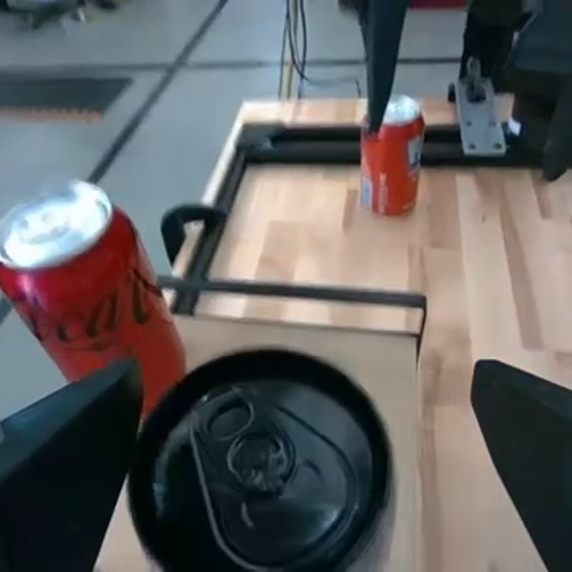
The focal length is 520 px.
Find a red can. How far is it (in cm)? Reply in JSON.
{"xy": [81, 294], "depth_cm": 21.5}
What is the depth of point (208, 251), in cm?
58.5
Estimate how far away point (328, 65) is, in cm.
270.2
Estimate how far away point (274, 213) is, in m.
0.63
